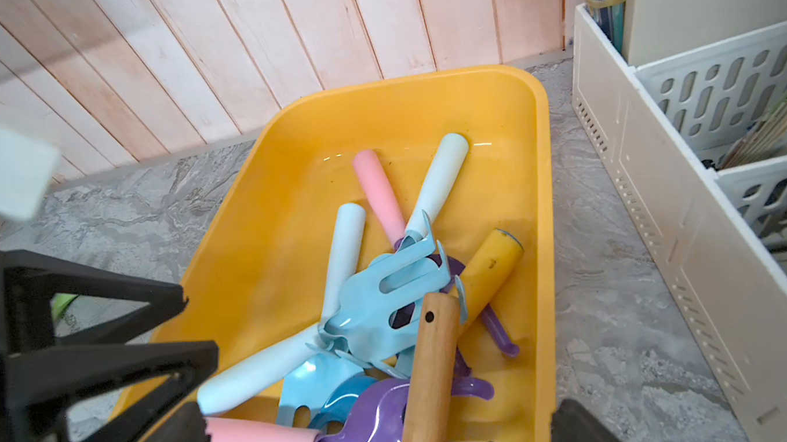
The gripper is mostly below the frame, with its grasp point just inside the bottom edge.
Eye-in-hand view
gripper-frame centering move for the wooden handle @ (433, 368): right 2.6 centimetres, then down 8.2 centimetres
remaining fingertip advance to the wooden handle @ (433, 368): 9.0 centimetres
